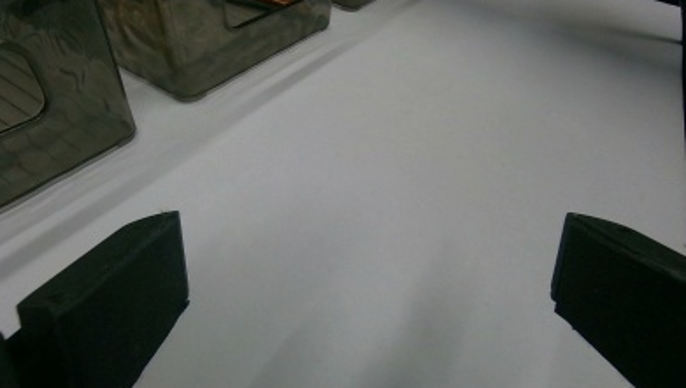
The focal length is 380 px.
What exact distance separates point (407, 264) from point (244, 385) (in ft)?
0.262

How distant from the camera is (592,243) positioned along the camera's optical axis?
80 mm

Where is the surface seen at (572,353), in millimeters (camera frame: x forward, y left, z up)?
(146, -88, -62)

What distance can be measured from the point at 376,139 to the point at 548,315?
0.397 ft

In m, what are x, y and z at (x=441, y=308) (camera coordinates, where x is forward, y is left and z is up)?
(0.152, -0.039, -0.046)

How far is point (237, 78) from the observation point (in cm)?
24.2

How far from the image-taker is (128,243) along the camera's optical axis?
6.8 centimetres

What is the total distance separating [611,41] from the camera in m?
0.356

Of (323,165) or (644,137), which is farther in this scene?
(644,137)

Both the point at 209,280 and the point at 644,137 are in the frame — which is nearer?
the point at 209,280

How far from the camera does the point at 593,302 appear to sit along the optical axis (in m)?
0.080

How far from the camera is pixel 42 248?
14.7 centimetres

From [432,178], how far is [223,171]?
0.107 meters

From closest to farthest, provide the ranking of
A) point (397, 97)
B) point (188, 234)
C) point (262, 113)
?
point (188, 234)
point (262, 113)
point (397, 97)

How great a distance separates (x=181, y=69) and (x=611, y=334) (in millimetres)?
214

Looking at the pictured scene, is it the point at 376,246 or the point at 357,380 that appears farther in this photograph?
the point at 376,246

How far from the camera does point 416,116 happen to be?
0.238m

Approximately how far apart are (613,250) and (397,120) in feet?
0.552

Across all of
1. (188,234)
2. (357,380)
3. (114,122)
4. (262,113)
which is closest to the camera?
(357,380)

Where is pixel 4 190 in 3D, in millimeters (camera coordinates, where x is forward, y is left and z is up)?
(150, 137, 1)

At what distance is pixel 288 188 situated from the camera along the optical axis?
0.606 feet

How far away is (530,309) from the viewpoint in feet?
0.515

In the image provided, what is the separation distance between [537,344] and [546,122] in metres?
0.160
